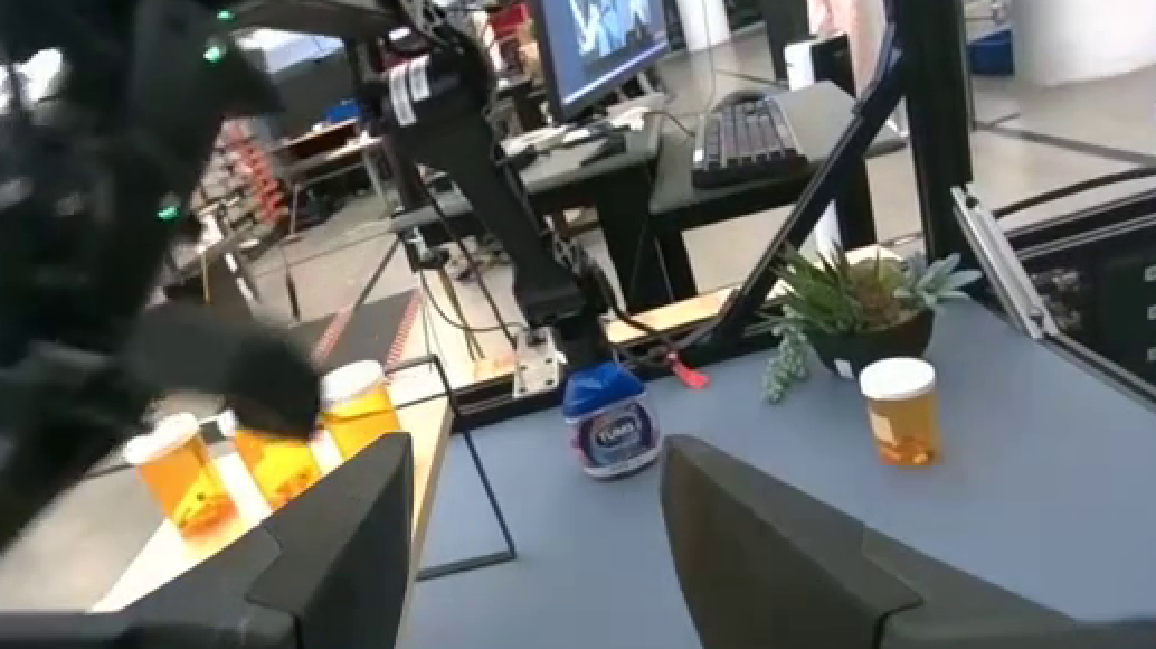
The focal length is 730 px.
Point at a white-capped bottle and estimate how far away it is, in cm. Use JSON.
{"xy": [897, 408], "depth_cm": 48.5}
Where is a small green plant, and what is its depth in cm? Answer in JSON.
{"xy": [859, 298], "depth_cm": 57.0}
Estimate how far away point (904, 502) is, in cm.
47.5
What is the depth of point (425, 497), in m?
0.406
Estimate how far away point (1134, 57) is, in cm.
332.0
